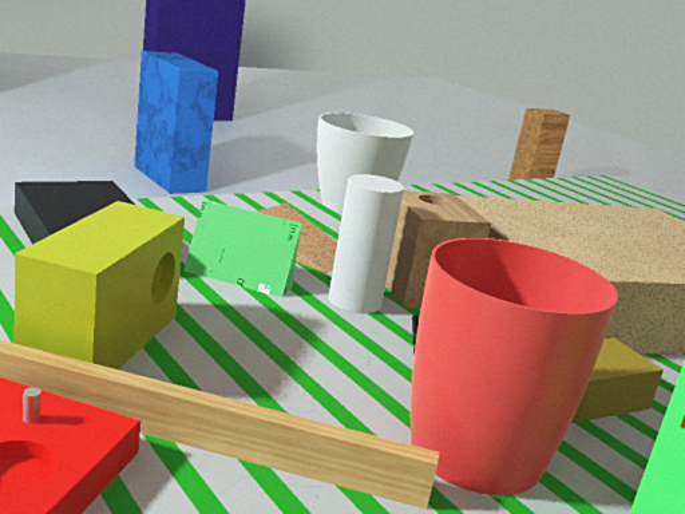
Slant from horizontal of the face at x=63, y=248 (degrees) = 0°
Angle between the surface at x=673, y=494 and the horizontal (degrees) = 90°
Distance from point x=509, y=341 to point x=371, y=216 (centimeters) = 18.7 cm
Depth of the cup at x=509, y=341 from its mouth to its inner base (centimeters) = 9.1 cm
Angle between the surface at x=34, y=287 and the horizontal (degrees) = 90°
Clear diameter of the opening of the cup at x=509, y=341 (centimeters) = 8.0 cm
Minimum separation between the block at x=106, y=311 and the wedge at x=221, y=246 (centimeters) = 6.4 cm
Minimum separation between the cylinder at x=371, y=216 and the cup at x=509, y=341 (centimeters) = 10.9 cm
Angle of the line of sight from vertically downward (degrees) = 69°
